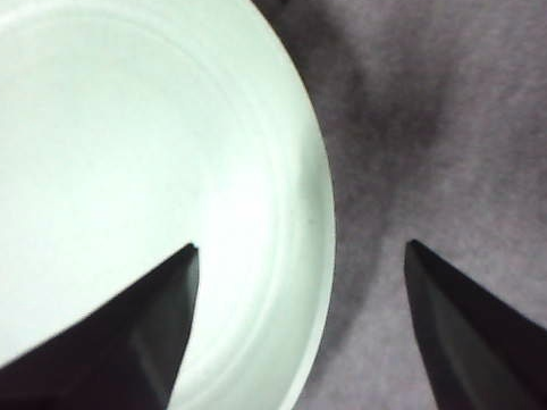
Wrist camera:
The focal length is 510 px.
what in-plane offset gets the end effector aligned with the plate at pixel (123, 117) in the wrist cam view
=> 2.5 inches left / 0.5 inches up
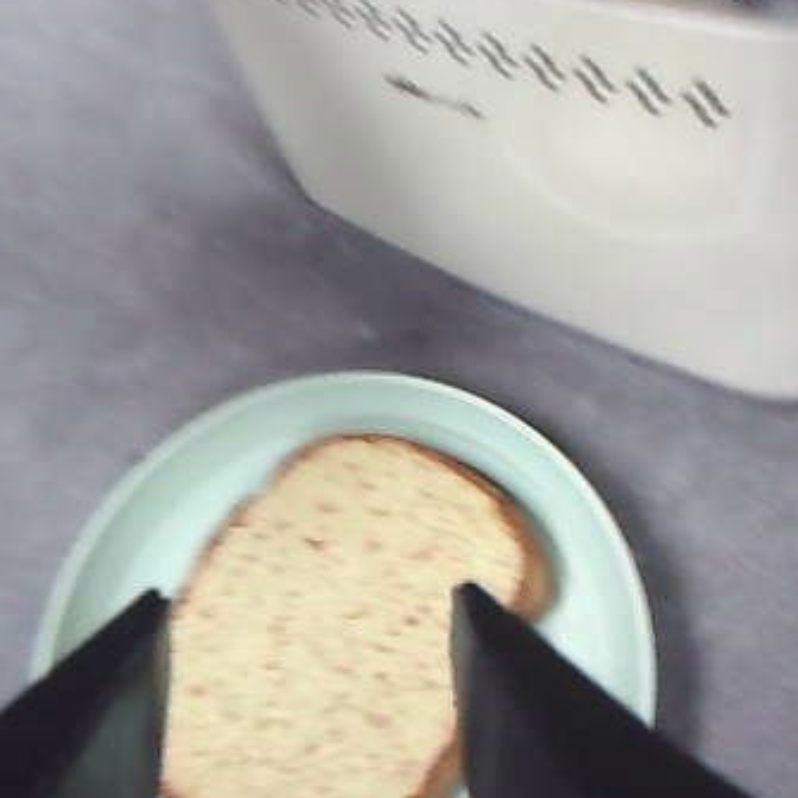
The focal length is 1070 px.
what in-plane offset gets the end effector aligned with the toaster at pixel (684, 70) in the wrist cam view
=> 3.3 inches right / 1.8 inches up
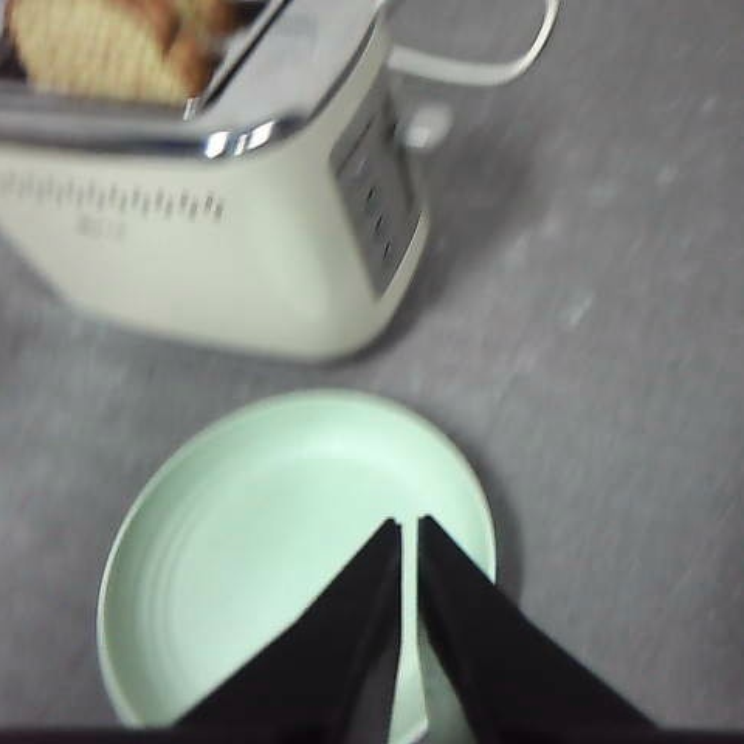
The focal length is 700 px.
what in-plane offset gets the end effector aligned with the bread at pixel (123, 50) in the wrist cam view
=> 5.2 inches left / 3.6 inches up
